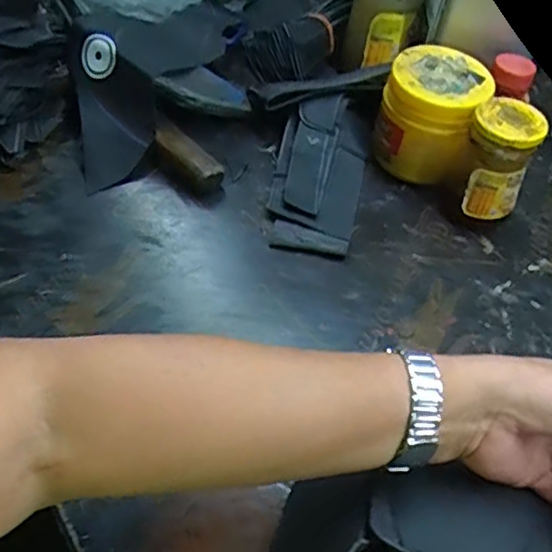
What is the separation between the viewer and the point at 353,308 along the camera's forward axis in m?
0.500

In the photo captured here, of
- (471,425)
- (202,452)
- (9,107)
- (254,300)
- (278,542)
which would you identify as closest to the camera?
(202,452)

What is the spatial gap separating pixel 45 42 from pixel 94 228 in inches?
7.50

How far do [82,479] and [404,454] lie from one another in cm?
15.5

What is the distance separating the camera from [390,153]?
1.929ft

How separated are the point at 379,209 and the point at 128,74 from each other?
0.845 ft

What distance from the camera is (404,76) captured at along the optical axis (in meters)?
0.548

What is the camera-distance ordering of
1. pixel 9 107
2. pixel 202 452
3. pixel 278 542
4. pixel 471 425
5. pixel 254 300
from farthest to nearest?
pixel 9 107
pixel 254 300
pixel 278 542
pixel 471 425
pixel 202 452

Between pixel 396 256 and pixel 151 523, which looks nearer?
pixel 151 523

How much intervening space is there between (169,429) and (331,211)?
330 millimetres

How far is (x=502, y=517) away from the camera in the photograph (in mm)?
331

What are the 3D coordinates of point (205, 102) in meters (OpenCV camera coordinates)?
(-0.063, -0.155, 0.566)

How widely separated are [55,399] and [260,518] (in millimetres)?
168

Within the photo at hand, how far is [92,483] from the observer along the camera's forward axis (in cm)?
27.1

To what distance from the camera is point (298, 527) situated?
0.356 m

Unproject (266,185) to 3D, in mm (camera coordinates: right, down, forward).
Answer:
(-9, -83, 580)

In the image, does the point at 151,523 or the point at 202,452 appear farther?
the point at 151,523

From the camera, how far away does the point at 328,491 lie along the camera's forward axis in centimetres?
36.1

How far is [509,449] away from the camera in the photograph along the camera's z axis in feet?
1.076

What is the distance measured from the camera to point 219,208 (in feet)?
1.854

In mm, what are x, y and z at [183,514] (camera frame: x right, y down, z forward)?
(-55, 141, 368)

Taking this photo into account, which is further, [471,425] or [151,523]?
[151,523]

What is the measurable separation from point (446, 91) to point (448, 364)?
1.004ft
